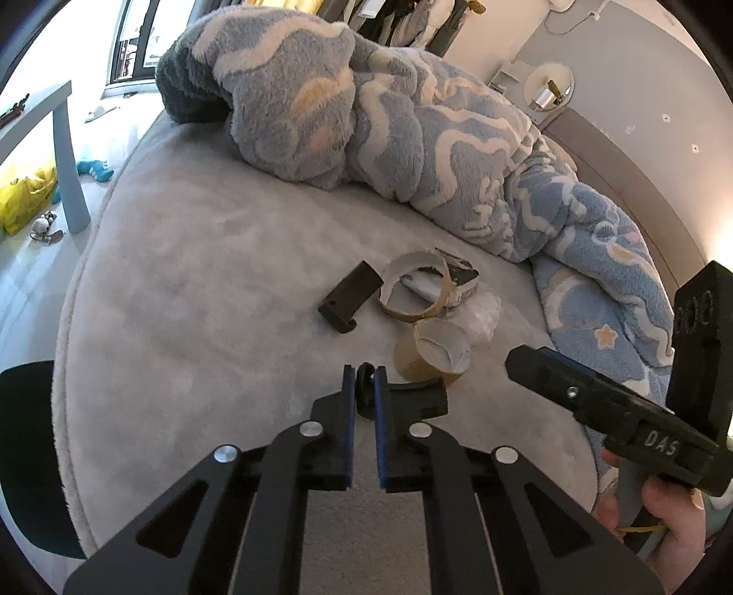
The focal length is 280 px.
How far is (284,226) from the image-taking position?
0.193m

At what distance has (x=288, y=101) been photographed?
6.02 inches

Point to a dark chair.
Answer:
(28,458)

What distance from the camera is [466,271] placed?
23.0 cm

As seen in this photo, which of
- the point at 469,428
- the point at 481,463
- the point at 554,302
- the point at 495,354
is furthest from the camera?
the point at 554,302

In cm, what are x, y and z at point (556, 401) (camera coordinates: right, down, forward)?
(8.6, 4.4, 9.9)

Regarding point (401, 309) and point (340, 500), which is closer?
point (340, 500)

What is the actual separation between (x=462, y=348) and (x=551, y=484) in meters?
0.131

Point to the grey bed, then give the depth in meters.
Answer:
[193, 293], 0.128 meters

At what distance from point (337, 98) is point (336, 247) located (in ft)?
0.391

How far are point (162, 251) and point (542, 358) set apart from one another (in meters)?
0.211

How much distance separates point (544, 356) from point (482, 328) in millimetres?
73

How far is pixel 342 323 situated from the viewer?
15.3cm

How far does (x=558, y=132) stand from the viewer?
1304 mm

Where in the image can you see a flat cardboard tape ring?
[433,357]

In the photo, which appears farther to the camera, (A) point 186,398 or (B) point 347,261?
(B) point 347,261

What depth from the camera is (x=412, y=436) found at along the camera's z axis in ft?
0.243

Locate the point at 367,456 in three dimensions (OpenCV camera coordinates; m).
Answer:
(0.001, 0.072, 0.119)

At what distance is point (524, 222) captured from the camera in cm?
34.2

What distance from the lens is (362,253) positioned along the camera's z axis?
0.722 feet
